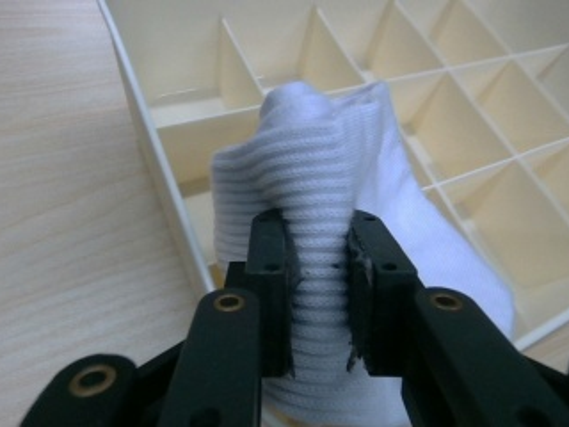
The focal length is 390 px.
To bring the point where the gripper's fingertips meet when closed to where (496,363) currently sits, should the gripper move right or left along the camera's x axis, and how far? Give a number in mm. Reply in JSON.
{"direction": "right", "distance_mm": 21}

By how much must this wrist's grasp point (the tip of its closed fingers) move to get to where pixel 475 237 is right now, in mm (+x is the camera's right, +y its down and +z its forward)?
(108, 7, 122)

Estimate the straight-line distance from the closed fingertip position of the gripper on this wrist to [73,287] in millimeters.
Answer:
123

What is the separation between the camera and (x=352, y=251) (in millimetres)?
88

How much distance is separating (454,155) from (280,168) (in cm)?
18.3

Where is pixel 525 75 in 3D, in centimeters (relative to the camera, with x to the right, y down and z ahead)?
(15.4, -8.8, 24.6)

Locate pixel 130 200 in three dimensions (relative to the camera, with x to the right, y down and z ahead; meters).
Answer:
(-0.079, -0.007, 0.198)

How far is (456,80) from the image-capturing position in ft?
0.741

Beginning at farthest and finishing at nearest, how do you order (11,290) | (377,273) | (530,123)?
1. (530,123)
2. (11,290)
3. (377,273)

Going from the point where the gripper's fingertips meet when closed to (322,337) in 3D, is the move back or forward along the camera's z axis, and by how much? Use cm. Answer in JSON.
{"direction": "back", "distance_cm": 2.3}

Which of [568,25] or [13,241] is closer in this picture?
[13,241]

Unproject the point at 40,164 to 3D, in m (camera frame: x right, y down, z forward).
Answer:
(-0.125, -0.025, 0.196)

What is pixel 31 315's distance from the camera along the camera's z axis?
16.4 centimetres

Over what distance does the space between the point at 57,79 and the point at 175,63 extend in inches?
2.79

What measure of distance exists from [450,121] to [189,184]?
0.528 feet

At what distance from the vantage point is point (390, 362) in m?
0.076

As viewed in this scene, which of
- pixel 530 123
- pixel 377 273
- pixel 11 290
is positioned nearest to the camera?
pixel 377 273

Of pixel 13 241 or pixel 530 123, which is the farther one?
pixel 530 123

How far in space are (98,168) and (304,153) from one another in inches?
5.94

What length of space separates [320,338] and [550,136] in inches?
9.27

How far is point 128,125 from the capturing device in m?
0.218

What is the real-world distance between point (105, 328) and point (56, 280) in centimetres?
3.2

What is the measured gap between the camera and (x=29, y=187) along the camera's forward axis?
18.9cm

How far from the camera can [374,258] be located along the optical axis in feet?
0.257

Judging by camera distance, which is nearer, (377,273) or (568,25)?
(377,273)

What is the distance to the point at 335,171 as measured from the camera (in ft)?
0.307

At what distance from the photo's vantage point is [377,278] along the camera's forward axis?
0.241ft
